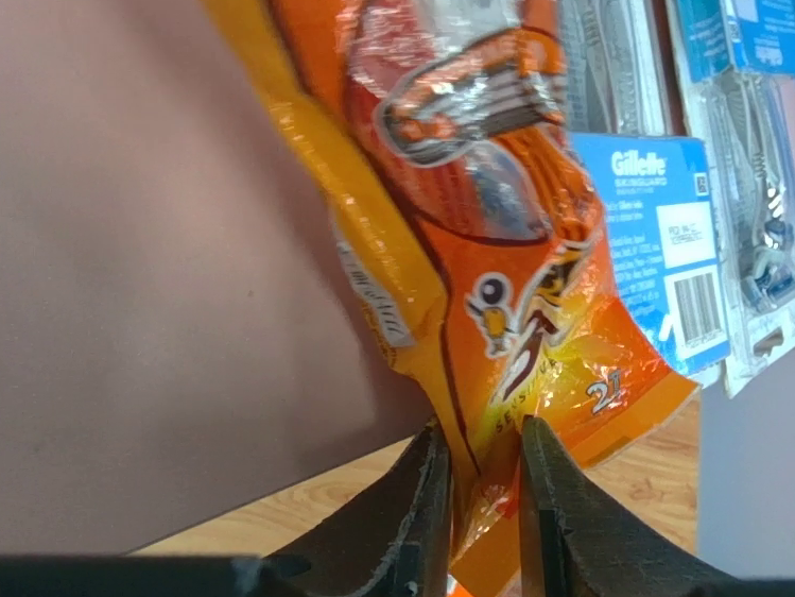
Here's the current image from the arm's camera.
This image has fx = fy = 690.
how much left or right till im lined up with the crinkly orange plastic bag located at (393,41)
(in mm)

Left by 14 millimetres.

How far in front of the end effector tip, along its axis, is the crinkly orange plastic bag located at (393,41)? (in mm)

18 millimetres.

